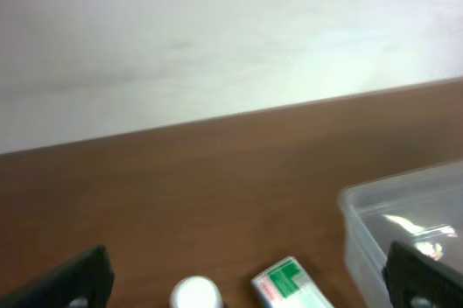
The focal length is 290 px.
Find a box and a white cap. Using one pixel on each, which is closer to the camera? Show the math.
Box: at (287, 282), depth ≈ 28.7 cm
White cap: at (196, 296), depth ≈ 20.0 cm
Compare the depths: 20.0 < 28.7
Closer to the camera: white cap
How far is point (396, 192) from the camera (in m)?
0.31
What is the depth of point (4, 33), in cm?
50.1
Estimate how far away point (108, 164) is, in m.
0.55
